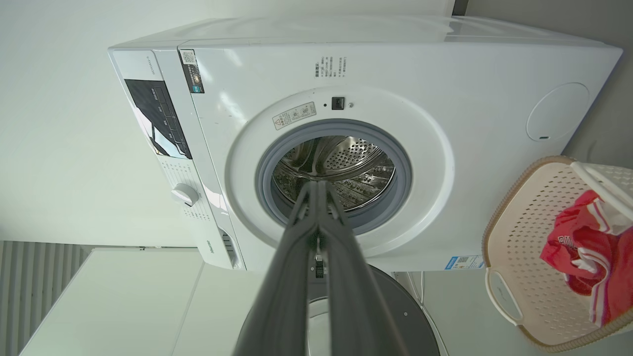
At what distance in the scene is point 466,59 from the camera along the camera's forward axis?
36.2 centimetres

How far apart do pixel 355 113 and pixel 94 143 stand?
1.308m

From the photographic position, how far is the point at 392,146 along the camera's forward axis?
474 millimetres

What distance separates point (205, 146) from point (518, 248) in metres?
0.690

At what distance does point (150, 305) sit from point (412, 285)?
1.481m

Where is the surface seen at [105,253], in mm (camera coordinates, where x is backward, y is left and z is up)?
(-1598, 1391, -510)

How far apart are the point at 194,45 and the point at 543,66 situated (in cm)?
53.7

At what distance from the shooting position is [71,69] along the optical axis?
92.3 centimetres

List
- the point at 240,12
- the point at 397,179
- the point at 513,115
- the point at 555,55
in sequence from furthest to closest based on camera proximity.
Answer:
the point at 240,12 → the point at 397,179 → the point at 513,115 → the point at 555,55

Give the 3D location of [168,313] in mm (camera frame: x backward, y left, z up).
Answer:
(-1329, 796, -751)

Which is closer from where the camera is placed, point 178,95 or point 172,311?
point 178,95

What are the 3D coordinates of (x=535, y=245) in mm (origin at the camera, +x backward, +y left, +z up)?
(-521, -490, -152)

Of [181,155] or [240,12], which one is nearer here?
[181,155]

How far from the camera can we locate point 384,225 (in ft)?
2.041

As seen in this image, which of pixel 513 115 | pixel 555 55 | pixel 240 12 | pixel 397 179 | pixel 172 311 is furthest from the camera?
pixel 172 311

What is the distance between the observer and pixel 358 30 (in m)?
0.433

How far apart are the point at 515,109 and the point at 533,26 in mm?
331

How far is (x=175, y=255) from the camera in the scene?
159.9 cm

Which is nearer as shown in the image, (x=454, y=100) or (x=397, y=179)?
(x=454, y=100)

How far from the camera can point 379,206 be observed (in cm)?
61.9

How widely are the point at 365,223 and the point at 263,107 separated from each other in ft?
1.283

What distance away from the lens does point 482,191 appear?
523 mm

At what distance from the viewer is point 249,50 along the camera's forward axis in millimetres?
353
